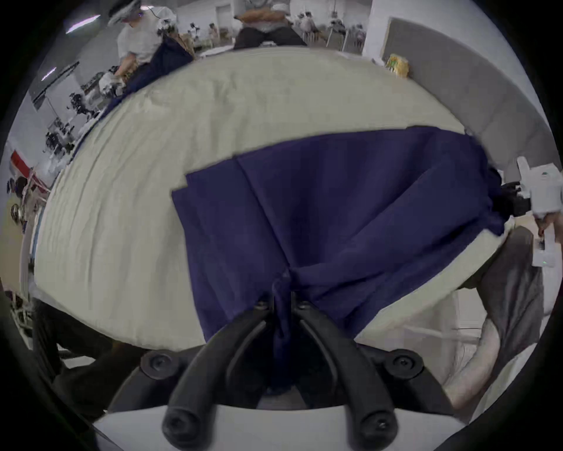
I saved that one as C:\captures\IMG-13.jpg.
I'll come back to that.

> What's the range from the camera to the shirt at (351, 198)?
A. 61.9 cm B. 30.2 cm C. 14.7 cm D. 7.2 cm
C.
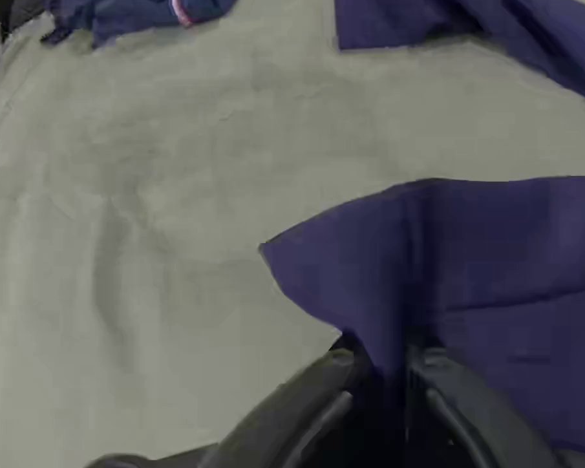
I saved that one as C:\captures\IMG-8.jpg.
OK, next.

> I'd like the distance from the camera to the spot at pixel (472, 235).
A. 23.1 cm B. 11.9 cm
B.
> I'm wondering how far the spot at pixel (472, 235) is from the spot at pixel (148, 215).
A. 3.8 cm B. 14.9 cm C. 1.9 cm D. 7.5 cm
B.
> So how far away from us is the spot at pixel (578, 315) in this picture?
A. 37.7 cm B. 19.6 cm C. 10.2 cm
C.
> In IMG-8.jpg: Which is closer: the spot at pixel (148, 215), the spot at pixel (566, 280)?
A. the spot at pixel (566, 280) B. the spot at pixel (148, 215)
A.
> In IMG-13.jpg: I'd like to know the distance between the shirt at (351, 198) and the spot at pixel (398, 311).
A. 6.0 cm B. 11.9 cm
B.
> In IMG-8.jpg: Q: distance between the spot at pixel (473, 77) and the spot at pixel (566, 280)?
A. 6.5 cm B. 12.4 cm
B.
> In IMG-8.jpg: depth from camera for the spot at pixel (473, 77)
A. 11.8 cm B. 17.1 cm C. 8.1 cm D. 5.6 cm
B.
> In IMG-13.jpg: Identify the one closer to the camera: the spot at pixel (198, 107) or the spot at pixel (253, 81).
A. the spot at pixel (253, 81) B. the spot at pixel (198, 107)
B.
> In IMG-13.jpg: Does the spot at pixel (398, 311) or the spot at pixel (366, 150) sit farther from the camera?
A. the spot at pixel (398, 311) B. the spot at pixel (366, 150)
B.
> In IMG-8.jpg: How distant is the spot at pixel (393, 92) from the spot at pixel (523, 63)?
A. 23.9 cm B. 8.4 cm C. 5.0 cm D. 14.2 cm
B.
